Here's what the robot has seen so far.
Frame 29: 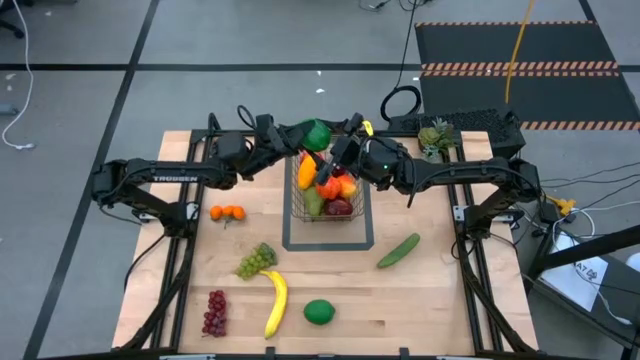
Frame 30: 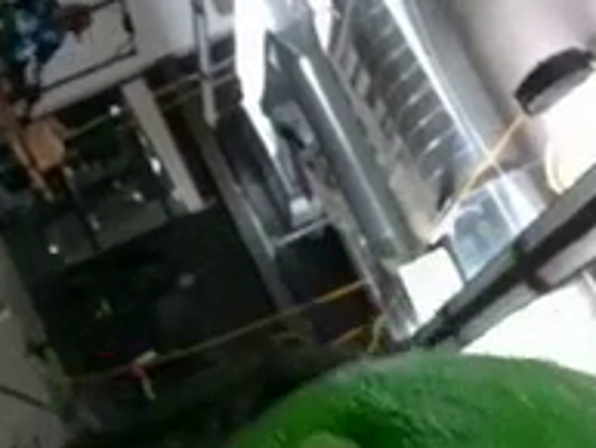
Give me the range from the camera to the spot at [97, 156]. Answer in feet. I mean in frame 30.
18.0
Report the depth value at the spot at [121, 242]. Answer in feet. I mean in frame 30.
18.2
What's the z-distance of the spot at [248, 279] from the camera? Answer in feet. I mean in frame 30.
18.4
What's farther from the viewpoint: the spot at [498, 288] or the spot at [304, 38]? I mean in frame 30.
spot at [304, 38]
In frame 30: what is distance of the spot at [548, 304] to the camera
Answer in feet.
14.4
